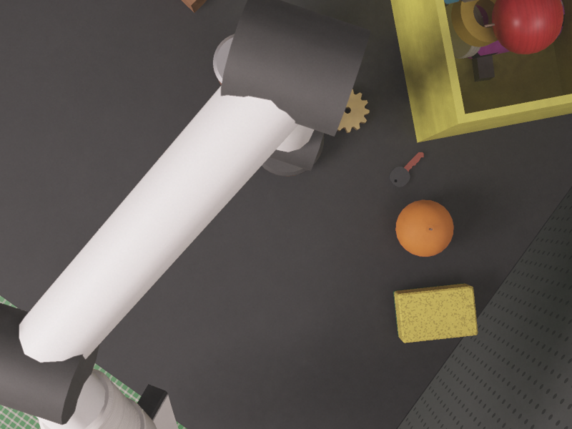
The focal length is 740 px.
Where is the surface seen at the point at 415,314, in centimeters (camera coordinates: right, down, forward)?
(15.9, 12.3, 90.5)

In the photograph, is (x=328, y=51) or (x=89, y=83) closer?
(x=328, y=51)

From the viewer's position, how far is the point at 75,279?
501mm

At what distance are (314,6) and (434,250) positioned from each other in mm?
342

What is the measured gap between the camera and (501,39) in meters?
0.775

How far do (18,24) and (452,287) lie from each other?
0.637 m

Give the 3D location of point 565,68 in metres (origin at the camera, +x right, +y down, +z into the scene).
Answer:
(0.346, -0.180, 0.917)

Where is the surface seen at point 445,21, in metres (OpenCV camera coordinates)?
(0.155, -0.188, 0.721)

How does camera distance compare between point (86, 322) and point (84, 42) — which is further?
point (84, 42)

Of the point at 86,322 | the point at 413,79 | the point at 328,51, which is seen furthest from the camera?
the point at 413,79

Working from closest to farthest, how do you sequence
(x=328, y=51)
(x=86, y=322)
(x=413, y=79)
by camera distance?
(x=328, y=51), (x=86, y=322), (x=413, y=79)

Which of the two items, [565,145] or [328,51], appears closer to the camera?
[328,51]

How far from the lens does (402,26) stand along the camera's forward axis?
896mm

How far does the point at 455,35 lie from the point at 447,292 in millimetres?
306

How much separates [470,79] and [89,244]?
60.1 centimetres

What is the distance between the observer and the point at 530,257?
1.657 meters

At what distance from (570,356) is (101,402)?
2.804ft

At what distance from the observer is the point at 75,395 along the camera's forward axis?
0.546 meters

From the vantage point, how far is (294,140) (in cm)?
66.5

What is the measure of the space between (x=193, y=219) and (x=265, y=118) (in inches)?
3.29

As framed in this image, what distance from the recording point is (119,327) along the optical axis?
94.4 cm

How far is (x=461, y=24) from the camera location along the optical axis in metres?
0.800

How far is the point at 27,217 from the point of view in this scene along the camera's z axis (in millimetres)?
942
